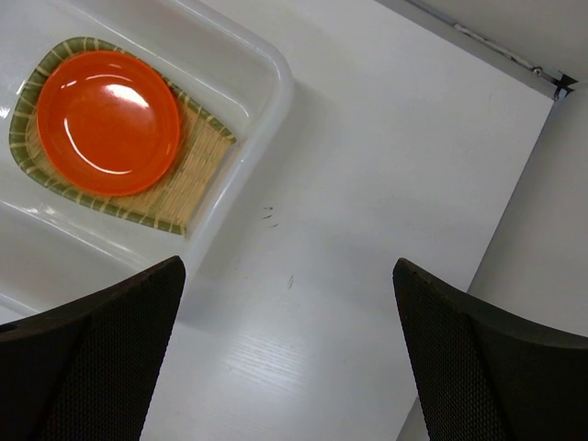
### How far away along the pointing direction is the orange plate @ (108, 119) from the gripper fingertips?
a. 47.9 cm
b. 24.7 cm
b.

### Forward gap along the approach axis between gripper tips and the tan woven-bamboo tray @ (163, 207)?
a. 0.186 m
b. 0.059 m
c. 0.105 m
a.

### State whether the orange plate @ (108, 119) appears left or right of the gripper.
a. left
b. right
a.

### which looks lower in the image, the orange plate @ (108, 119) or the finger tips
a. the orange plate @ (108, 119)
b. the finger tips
b.

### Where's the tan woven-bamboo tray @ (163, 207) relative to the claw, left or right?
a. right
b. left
b.

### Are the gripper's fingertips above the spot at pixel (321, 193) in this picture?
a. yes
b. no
b.

